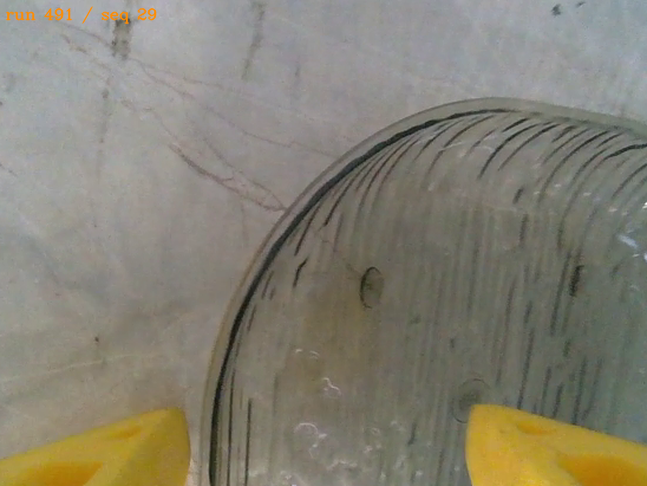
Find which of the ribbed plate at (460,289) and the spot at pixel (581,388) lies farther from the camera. The spot at pixel (581,388)
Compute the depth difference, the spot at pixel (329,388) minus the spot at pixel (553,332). -25 mm
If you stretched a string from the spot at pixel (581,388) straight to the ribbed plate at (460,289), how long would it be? 61 mm
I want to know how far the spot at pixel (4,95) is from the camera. 73 mm
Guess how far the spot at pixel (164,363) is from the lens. 90 mm
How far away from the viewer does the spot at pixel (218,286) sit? 91 mm
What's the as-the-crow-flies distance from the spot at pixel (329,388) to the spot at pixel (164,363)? 37 mm
